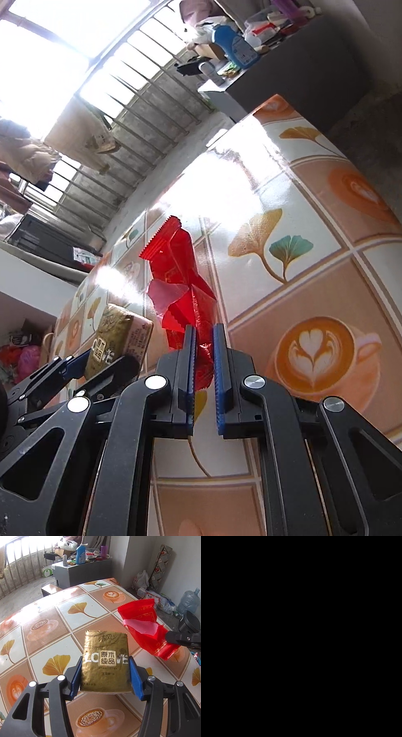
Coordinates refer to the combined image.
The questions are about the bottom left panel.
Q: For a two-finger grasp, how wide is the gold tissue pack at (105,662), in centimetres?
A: 5 cm
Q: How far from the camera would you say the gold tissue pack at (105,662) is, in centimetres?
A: 10 cm
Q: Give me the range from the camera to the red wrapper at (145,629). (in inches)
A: 5 in
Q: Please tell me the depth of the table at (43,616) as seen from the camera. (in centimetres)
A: 20 cm
